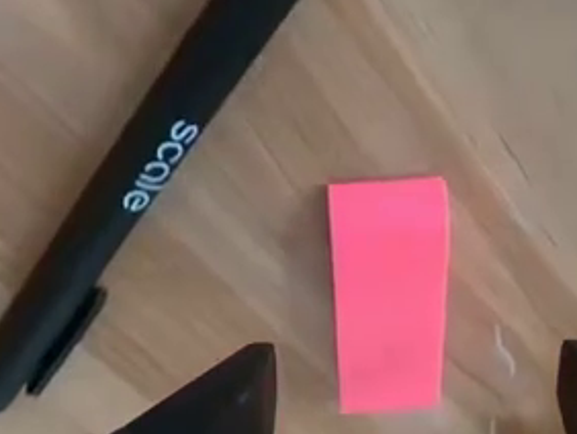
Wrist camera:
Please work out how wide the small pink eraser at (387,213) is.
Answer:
2.1cm
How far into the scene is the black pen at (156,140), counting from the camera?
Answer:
10.1cm
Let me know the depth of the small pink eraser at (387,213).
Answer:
11.9cm
